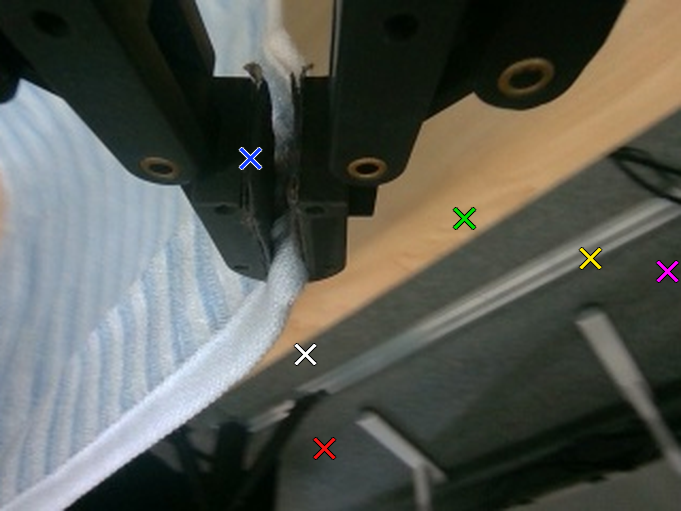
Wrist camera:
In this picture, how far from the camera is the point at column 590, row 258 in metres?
1.25 meters.
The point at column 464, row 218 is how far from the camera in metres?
0.39 meters.
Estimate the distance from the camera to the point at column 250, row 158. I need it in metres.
0.08 meters.
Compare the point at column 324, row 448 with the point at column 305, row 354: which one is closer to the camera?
The point at column 305, row 354.
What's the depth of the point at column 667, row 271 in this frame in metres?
1.27 meters.
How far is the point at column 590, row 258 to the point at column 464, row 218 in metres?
1.03 meters.
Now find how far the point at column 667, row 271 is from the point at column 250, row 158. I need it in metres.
1.50 meters.
